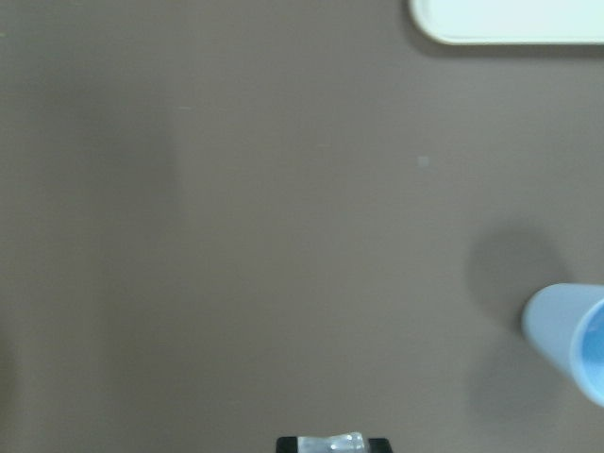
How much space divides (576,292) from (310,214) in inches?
8.16

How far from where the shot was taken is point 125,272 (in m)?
0.349

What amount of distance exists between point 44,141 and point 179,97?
0.363 feet

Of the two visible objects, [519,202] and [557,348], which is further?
[519,202]

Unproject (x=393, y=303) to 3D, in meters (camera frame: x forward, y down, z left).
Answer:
(0.357, 0.060, -0.074)

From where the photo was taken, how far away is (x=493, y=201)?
0.356 meters

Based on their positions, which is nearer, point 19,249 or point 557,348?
point 557,348

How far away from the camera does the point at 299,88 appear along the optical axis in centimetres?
34.7

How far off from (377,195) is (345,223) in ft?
0.111

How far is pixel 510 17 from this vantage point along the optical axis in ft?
1.142

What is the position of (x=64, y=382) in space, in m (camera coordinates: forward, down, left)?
(0.351, 0.123, 0.191)

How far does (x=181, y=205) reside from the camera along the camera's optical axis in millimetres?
348

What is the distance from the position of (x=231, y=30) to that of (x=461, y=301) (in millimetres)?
284

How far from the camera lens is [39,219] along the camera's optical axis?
345 millimetres

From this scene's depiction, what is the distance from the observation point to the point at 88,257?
13.67 inches

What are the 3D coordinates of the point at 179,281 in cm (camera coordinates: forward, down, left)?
(35.0, 4.2, 9.8)

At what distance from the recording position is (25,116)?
34.1cm

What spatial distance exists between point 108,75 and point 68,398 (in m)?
0.259

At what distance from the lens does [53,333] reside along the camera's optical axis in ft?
1.145

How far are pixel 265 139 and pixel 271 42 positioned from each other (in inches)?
2.97
